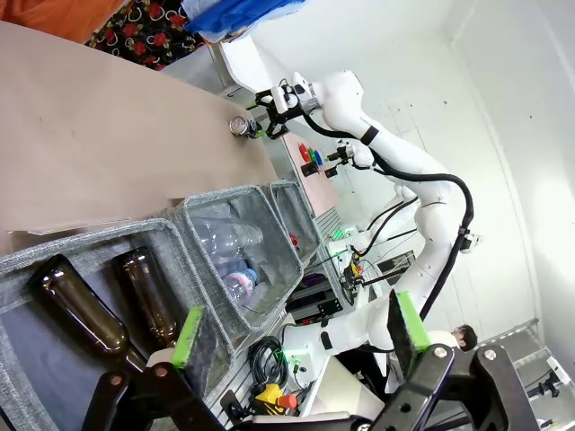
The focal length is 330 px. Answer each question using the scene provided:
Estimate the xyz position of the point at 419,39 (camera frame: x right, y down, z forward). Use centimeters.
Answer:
(143.0, -196.4, 297.3)

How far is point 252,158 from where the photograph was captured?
979 mm

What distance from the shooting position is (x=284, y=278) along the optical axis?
695mm

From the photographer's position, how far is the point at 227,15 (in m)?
0.937

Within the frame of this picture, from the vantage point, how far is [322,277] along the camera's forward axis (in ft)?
7.515

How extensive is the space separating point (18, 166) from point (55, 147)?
0.069m

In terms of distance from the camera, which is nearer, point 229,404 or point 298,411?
point 229,404

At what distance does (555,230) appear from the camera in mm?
2226

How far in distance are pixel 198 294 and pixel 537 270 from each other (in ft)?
11.905

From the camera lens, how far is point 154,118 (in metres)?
0.574

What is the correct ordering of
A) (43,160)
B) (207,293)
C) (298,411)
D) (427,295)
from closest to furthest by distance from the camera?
(43,160), (207,293), (427,295), (298,411)

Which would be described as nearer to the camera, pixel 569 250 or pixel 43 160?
pixel 43 160

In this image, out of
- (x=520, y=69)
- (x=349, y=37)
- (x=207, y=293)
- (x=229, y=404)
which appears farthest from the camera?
(x=349, y=37)

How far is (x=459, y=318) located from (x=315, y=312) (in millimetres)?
1910

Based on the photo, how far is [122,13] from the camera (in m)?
0.872

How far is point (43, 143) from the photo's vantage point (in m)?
0.321

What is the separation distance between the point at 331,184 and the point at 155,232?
2.783 metres

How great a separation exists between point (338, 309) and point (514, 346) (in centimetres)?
240.8

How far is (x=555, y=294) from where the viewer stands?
2.412 metres

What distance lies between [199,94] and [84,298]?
0.662 meters

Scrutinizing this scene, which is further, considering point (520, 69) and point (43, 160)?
point (520, 69)

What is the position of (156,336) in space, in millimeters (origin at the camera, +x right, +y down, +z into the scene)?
(-159, 141, 358)

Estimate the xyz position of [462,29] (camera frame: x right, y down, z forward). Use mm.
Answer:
(1742, -1908, 2526)
